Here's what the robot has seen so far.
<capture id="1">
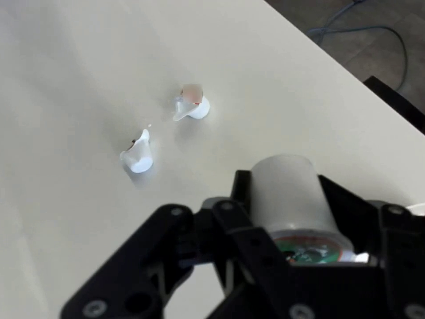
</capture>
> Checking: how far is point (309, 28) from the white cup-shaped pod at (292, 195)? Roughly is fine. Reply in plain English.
approx 144 centimetres
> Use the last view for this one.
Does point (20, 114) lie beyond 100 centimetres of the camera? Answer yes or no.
No
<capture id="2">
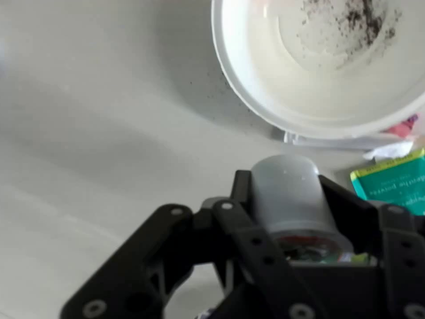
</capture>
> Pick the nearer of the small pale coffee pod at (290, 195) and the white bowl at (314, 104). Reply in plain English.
The small pale coffee pod is closer.
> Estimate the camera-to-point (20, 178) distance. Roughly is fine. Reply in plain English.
The depth is 37 centimetres.
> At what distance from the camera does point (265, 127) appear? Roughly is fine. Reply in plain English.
Around 28 centimetres.
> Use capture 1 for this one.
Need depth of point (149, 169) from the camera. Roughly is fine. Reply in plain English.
It's about 39 centimetres away.
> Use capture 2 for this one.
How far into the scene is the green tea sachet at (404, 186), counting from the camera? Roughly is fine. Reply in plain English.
About 26 centimetres.
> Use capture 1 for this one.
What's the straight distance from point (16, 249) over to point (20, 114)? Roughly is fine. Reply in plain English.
Roughly 21 centimetres in a straight line.
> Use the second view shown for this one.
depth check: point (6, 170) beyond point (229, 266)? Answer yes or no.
Yes
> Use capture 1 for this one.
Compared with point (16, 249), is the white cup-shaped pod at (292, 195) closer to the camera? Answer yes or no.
Yes
